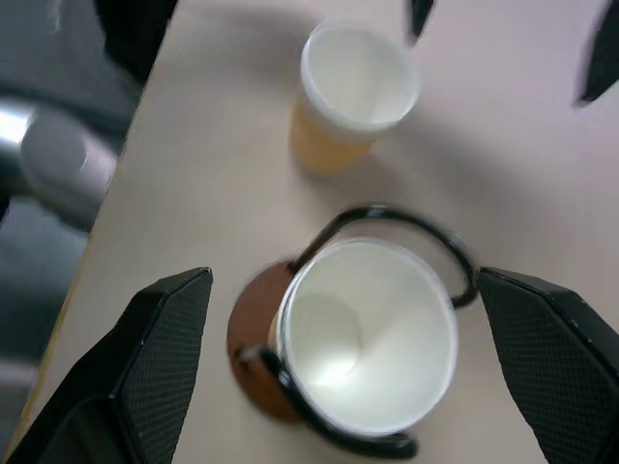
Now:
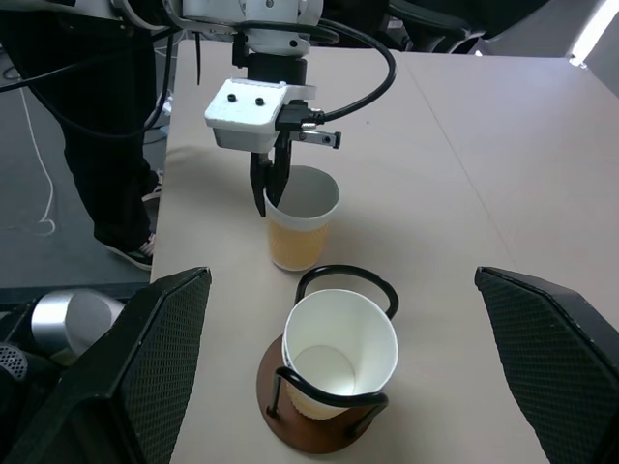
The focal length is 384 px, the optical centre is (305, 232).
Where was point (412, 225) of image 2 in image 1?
[484, 174]
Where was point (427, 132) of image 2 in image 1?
[545, 57]
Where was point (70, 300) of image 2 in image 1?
[31, 122]
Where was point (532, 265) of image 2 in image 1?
[605, 272]
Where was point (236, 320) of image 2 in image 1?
[229, 223]
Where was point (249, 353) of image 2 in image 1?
[233, 271]
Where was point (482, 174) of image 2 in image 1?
[589, 137]
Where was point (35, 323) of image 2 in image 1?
out of view
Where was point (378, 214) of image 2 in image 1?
[449, 144]
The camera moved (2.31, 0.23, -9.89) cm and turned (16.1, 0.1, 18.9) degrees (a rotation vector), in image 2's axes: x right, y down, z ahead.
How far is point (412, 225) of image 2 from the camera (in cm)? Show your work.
Same point in image 1: (484, 174)
Lens distortion: small
Corrected for the turn = (484, 174) rotated by (-16.1, -0.1, -18.9) degrees = (469, 227)
Disparity in x = 469 - 412 = 57 px
Pixels from centre = 469 - 305 = 164 px
Depth = (focal length · move right - pixels from centre · move ahead) / disparity = (384 · 2.31 - 164 · (-9.89)) / 57 = (887.04 - (-1621.96)) / 57 = 2509 / 57 = 44.0 cm
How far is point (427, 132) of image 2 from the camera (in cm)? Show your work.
Same point in image 1: (545, 57)
Lens distortion: small
Corrected for the turn = (545, 57) rotated by (-16.1, -0.1, -18.9) degrees = (474, 115)
Disparity in x = 474 - 427 = 47 px
Pixels from centre = 474 - 305 = 169 px
Depth = (focal length · move right - pixels from centre · move ahead) / disparity = (384 · 2.31 - 169 · (-9.89)) / 47 = (887.04 - (-1671.41)) / 47 = 2558.45 / 47 = 54.4 cm
